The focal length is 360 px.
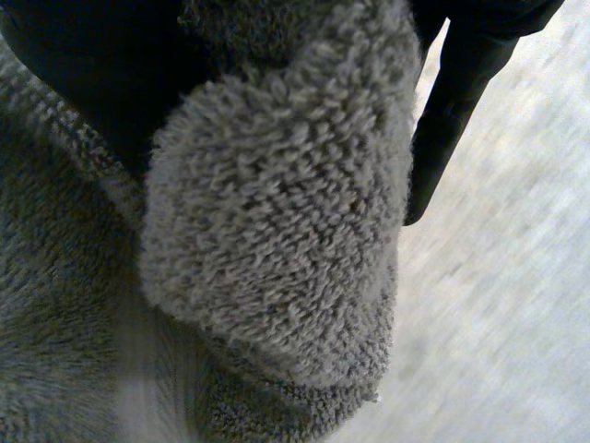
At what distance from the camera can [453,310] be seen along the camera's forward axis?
442 mm

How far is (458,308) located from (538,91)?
0.352 m

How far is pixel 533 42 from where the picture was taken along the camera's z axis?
0.558 meters

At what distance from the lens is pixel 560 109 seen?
52.7cm

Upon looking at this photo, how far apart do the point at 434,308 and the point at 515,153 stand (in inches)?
9.89

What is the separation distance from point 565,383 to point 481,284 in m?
0.143

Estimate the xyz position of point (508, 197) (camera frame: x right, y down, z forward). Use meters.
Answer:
(0.292, -0.029, 0.485)

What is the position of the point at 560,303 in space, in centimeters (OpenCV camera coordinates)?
(33.5, 10.6, 44.9)

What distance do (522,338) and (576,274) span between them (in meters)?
0.115

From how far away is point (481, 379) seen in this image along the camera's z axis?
42.2 cm

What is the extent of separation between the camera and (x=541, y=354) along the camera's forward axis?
17.00 inches

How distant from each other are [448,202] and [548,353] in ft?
0.705

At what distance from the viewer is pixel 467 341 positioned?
1.422ft

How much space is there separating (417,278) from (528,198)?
0.195m

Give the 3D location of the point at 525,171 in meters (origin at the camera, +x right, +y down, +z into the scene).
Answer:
(0.322, -0.065, 0.497)

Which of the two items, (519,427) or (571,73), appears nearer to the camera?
(519,427)

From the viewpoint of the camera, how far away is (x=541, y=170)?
1.634 ft

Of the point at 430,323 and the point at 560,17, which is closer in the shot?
the point at 430,323

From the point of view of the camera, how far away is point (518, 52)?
55.1 centimetres

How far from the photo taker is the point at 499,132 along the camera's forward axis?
51.2 cm

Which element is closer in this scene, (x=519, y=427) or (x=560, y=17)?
(x=519, y=427)
